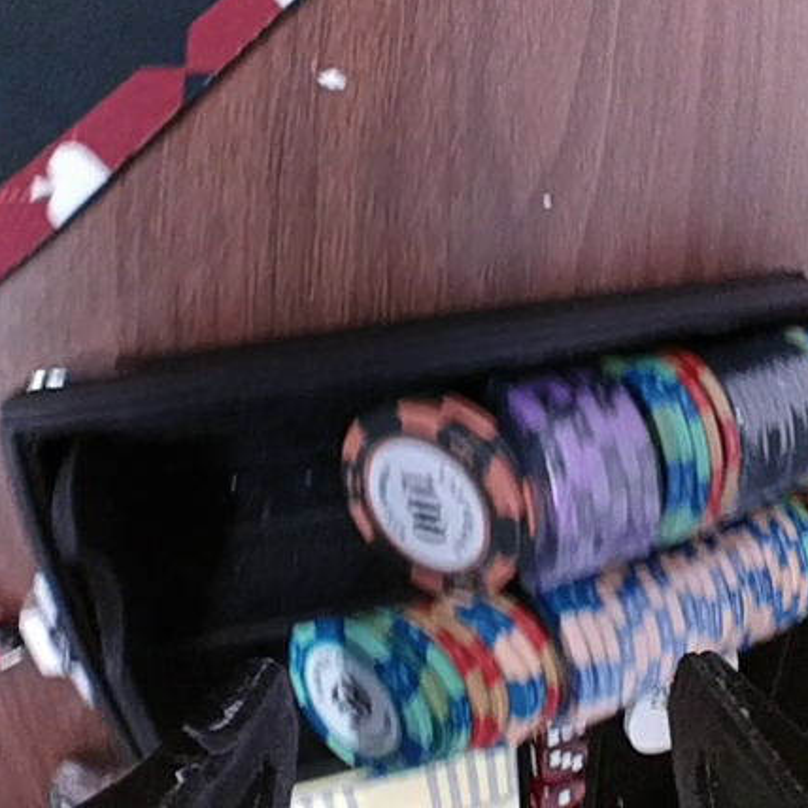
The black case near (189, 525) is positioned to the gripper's left.
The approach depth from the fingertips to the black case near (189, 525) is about 3.0 cm.
